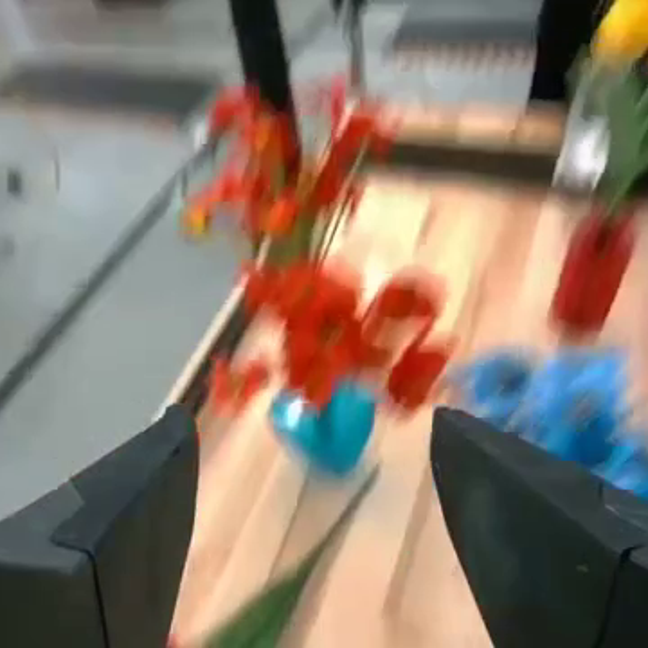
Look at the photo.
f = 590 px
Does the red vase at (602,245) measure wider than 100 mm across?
no
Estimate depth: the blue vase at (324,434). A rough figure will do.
It's about 456 mm away.
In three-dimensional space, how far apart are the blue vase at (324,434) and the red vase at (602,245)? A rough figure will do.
~301 mm
